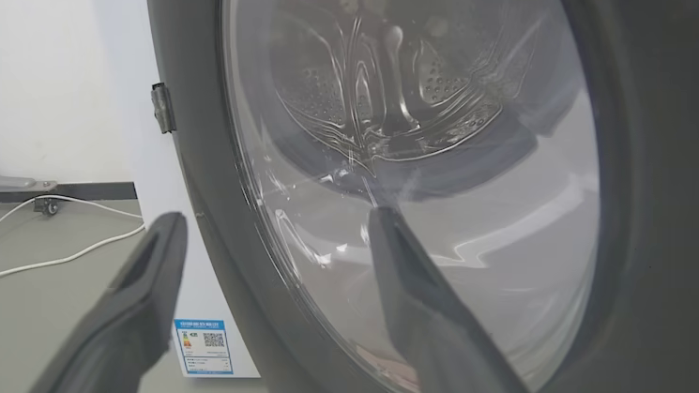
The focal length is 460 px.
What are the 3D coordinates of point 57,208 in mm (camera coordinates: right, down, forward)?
(-759, 32, 1115)

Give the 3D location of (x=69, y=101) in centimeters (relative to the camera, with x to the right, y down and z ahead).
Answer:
(-66.7, -22.7, 102.4)

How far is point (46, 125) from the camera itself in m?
1.05

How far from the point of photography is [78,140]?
107.6 cm

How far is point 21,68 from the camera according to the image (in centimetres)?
97.9

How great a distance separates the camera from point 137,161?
1.559 ft

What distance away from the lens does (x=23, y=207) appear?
3.680 ft

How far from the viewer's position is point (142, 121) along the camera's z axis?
45.1 centimetres

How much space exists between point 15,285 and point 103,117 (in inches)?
16.70

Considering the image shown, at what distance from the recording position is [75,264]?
0.94m

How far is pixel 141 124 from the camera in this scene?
0.45 m

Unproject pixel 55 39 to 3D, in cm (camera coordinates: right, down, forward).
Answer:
(-65.6, -35.2, 95.0)

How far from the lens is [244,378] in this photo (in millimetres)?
692
